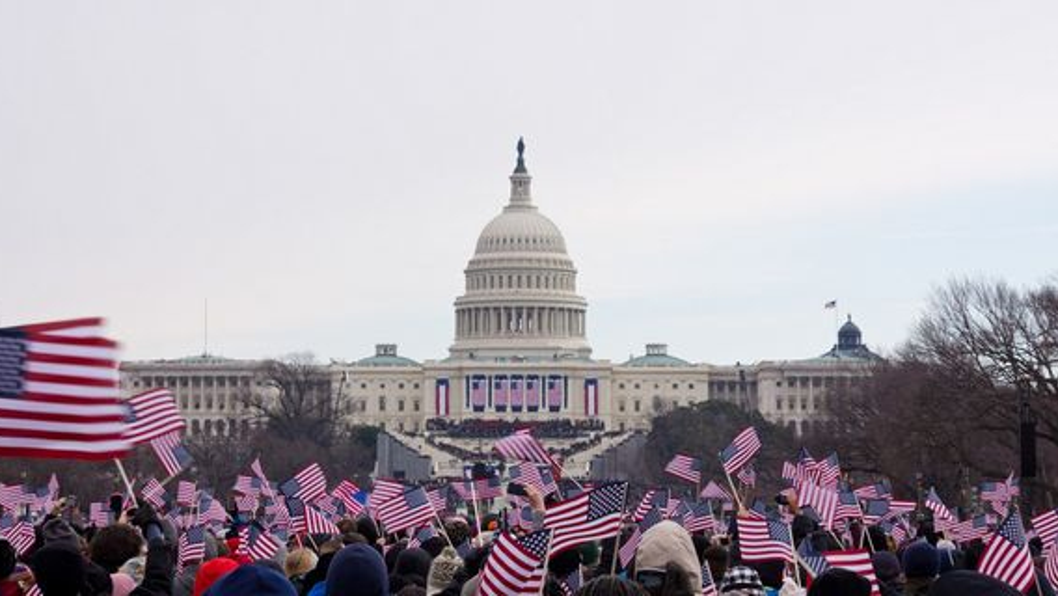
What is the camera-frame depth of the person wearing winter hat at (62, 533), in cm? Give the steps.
Edge pixels: (40, 535), (77, 535)
Physical span parallel to the image plane ≈ 22.1 cm
Apparent span = 77 − 40 = 37 px
Focal length ≈ 2690 px
Depth = focal length × physical span / apparent span = 2690 × 22.1 / 37 = 1606.7 cm
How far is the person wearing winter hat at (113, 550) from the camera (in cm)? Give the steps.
Edge pixels: (92, 560), (136, 529)
Physical span parallel to the image plane ≈ 29.1 cm
Apparent span = √((136 − 92)² + (560 − 529)²) = 54 px
Depth = focal length × physical span / apparent span = 2690 × 29.1 / 54 = 1449.6 cm
